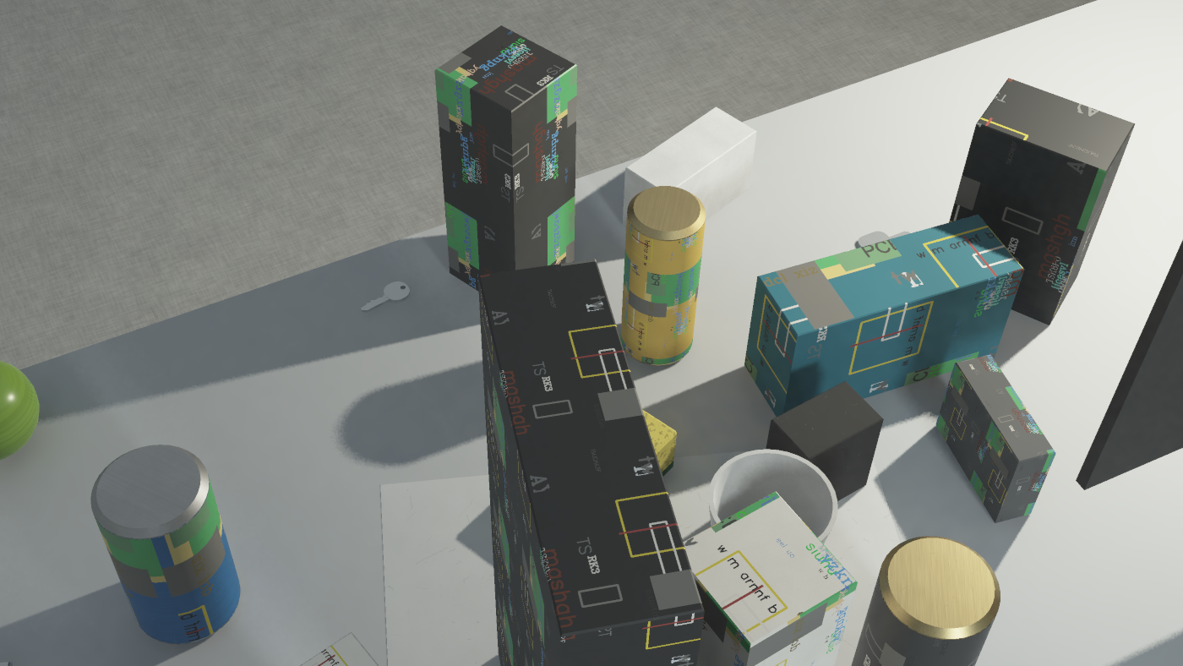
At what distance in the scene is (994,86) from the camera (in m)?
1.287

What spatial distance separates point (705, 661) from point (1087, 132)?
19.55 inches

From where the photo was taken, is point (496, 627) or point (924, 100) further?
point (924, 100)

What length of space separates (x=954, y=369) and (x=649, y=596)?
1.635 feet

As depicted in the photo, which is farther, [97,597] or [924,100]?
[924,100]

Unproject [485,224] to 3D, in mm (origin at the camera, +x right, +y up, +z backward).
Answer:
(-76, 78, -1043)

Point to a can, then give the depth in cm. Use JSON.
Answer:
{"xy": [662, 274], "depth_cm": 98.4}

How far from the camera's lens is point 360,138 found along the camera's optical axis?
2.220 m

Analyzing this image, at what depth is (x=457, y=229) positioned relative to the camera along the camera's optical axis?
1072mm

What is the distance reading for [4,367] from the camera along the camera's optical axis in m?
0.969

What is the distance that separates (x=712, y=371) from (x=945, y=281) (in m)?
0.178

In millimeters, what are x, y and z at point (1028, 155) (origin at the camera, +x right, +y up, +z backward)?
(302, 122, -1005)

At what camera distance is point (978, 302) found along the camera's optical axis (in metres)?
1.008

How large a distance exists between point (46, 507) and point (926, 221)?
27.30 inches

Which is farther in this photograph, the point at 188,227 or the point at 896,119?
the point at 188,227

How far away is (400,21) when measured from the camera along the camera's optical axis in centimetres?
242.3

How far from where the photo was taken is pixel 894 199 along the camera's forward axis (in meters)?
1.184

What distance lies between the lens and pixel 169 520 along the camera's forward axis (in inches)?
31.96
